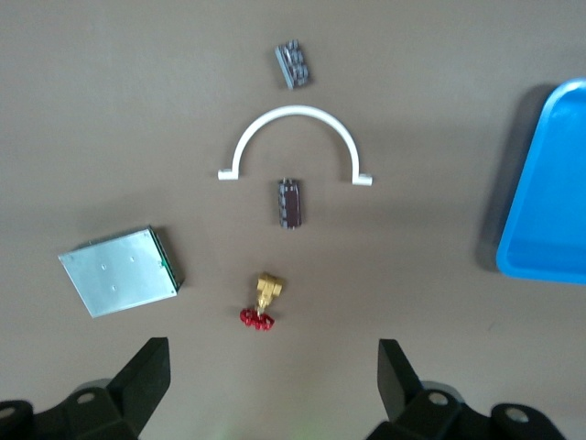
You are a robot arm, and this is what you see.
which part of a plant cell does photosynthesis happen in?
the chloroplast
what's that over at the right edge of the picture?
a blue plastic tray
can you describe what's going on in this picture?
a handful of small hardware and electronic-looking parts are spread out on a plain greyish-brown surface, seen from above. there's a white arched piece, two dark cylinders, a metal box and a brass fitting with a red knob, plus part of a blue tray. two black gripper fingers poke in from the bottom.
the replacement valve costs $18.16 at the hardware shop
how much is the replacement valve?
the replacement valve costs $18.16.
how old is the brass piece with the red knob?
can't tell from a photo
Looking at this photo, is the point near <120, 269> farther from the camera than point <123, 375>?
yes
